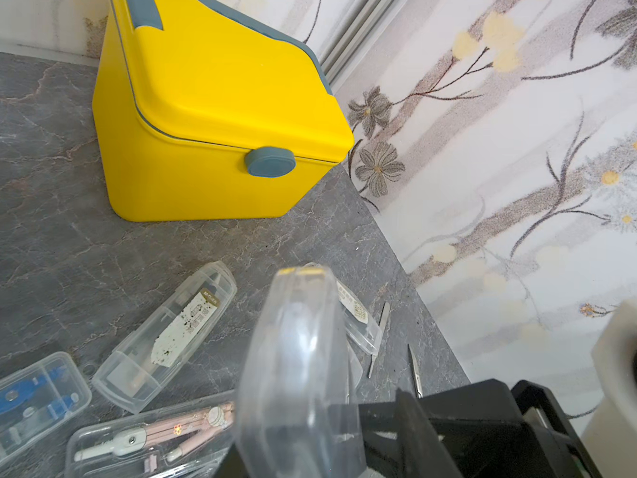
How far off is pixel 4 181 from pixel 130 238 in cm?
9.3

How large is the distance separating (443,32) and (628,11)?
0.234 m

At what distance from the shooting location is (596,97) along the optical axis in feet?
1.320

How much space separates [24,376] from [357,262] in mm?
372

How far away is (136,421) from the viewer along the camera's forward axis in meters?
0.246

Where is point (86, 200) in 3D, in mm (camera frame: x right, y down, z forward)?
(-203, -33, 295)

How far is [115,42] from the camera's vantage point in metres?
0.255

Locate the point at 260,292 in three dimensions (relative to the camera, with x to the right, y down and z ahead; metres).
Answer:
(-0.063, 0.055, 0.364)

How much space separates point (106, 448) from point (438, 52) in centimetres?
61.5

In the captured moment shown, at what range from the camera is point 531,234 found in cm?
48.7

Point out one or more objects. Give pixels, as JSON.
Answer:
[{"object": "case", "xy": [295, 385]}]

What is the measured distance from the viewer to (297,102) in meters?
0.301

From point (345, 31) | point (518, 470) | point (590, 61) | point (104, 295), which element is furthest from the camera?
point (345, 31)

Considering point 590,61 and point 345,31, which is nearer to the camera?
point 590,61

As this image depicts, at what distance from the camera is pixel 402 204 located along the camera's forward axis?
0.610 meters

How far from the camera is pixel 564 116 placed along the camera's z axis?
42.8 cm

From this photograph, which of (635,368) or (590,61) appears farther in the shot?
(590,61)

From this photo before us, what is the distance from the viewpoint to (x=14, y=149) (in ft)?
0.913
